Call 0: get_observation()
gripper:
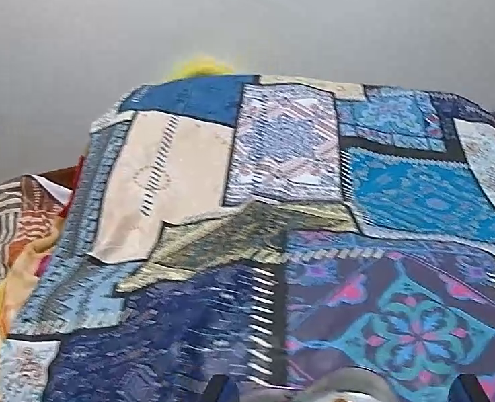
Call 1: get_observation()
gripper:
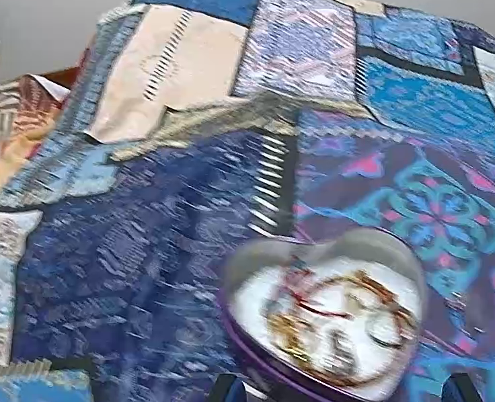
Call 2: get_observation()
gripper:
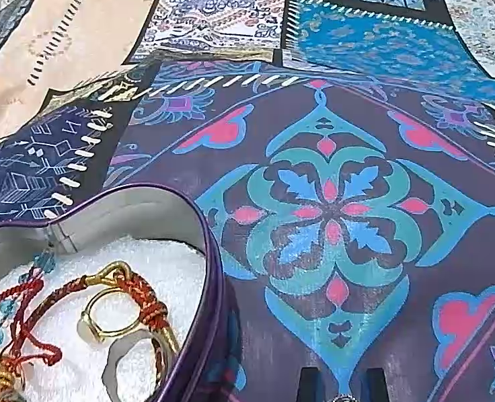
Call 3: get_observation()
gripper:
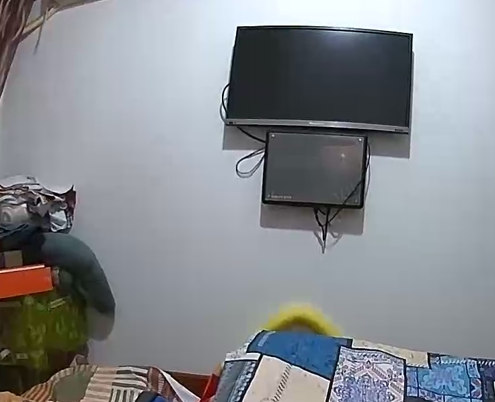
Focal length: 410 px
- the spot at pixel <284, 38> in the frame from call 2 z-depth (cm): 44.2
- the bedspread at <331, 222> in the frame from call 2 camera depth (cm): 14.6
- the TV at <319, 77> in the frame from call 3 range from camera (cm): 158.2
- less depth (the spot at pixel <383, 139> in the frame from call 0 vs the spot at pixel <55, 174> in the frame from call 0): spot at pixel <383, 139> in the frame from call 0
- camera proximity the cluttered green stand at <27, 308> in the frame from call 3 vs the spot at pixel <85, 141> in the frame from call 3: cluttered green stand at <27, 308> in the frame from call 3
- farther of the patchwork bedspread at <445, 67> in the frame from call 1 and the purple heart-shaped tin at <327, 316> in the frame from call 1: patchwork bedspread
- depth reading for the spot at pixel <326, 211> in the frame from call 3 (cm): 163.4
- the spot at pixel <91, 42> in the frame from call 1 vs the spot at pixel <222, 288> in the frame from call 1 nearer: spot at pixel <222, 288> in the frame from call 1
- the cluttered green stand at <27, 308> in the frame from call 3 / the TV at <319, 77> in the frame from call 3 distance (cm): 143.0
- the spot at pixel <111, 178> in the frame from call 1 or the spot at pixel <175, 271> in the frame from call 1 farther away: spot at pixel <111, 178> in the frame from call 1
